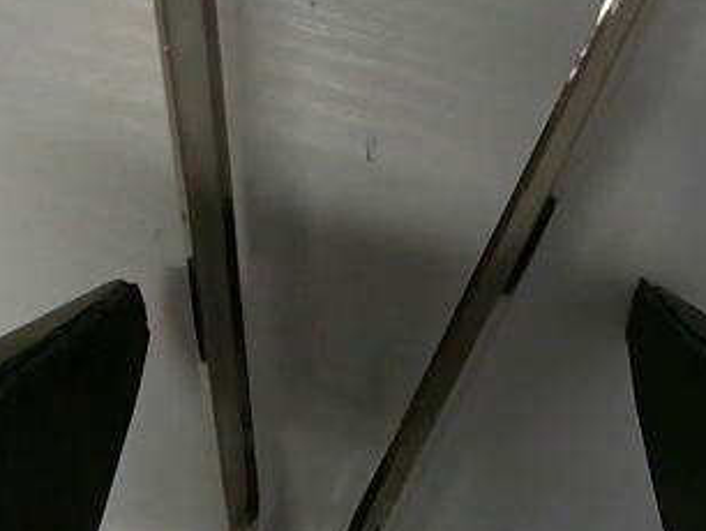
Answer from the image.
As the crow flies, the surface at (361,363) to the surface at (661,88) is 2.8 inches.
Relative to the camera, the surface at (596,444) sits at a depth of 6.4 inches.
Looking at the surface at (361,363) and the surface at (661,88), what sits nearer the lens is the surface at (661,88).
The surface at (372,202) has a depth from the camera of 5.9 inches.
